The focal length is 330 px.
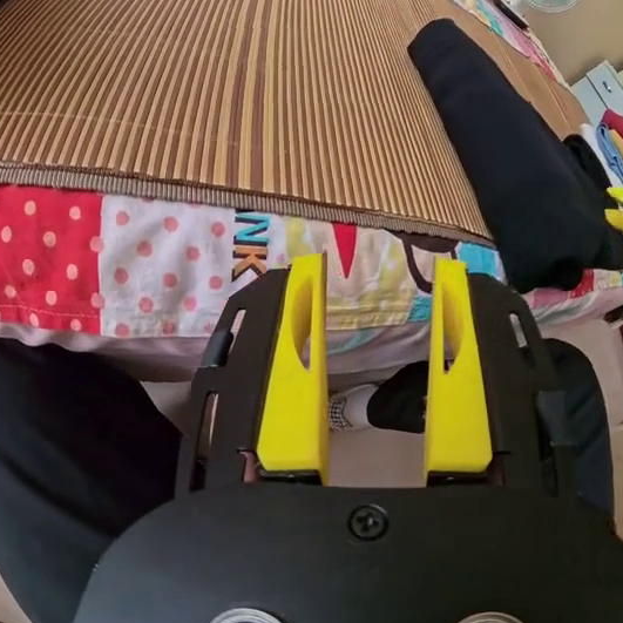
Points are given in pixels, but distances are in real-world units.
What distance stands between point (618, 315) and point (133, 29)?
1.340 meters

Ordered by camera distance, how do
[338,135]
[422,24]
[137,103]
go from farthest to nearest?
[422,24]
[338,135]
[137,103]

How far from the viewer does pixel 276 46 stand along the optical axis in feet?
1.004

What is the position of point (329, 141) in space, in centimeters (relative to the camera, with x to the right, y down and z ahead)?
(1.2, -16.6, 29.9)

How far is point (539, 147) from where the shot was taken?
0.282 m

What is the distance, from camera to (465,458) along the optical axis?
0.062 metres

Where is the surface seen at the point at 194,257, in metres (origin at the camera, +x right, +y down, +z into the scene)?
(-0.087, -0.037, 0.238)

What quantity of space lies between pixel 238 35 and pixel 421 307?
368mm

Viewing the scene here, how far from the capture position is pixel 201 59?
0.259 m

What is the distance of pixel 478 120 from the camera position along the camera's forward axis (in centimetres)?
33.6

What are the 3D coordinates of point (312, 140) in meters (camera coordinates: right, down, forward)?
(-0.004, -0.162, 0.290)

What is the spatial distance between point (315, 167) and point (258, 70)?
0.131 metres

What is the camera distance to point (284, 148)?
27.3cm

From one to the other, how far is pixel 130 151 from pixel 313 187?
15.4cm

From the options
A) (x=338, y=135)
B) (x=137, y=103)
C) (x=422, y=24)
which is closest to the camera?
(x=137, y=103)

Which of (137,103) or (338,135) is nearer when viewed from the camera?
(137,103)

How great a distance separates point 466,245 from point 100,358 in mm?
394

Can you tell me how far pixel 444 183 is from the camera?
35.8 cm

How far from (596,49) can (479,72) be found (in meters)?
2.601

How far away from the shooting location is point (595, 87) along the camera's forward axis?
1.483 m

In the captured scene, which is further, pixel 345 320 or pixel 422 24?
pixel 422 24

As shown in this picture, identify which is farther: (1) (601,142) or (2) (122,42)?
(1) (601,142)

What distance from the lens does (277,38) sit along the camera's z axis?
311 millimetres
